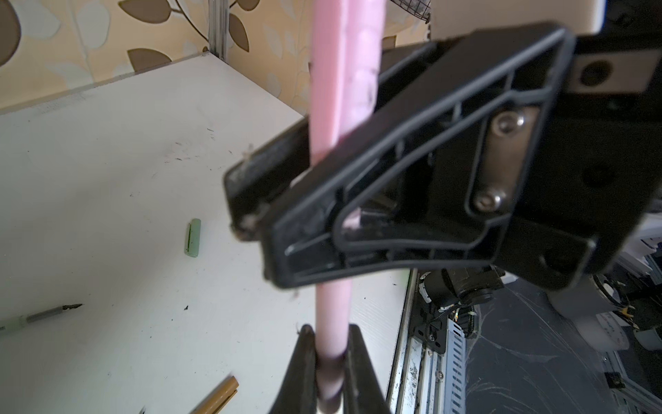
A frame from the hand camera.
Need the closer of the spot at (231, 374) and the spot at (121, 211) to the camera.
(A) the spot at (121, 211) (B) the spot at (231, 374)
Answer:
B
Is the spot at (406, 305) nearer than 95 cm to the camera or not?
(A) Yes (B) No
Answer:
A
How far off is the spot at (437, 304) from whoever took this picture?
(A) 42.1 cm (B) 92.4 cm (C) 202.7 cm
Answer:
A
